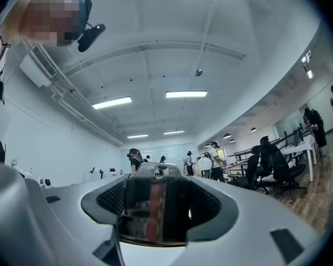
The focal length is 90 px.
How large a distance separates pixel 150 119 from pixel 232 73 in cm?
423.2

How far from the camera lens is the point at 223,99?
3.05 m

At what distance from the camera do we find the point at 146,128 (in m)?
5.74

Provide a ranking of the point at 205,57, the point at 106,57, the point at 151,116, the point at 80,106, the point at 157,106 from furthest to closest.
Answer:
the point at 151,116, the point at 157,106, the point at 80,106, the point at 205,57, the point at 106,57

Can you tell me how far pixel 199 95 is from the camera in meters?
2.33

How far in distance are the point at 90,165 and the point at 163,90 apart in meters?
4.16

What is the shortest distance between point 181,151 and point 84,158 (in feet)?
16.68

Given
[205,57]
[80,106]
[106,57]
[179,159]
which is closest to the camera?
[106,57]

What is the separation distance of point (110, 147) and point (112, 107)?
240.2cm

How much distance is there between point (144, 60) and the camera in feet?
5.88

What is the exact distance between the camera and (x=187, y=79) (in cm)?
264.7

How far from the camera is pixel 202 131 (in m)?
5.11

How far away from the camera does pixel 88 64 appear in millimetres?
1324

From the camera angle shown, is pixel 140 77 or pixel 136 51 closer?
pixel 136 51

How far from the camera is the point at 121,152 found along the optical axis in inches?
207.46

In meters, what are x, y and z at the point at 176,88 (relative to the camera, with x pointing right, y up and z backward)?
(0.393, 1.632, -2.987)

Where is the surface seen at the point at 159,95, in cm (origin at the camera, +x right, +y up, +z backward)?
(-27.1, 144.7, -323.1)

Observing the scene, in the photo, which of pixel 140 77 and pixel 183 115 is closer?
pixel 140 77

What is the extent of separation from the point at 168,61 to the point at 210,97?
248.5cm

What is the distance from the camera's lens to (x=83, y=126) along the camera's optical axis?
103.37 inches

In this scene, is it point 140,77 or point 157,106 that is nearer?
point 140,77

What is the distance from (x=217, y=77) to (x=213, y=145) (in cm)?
230.0

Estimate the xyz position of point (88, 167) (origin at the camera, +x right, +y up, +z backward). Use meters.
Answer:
(-3.063, -1.396, -2.588)
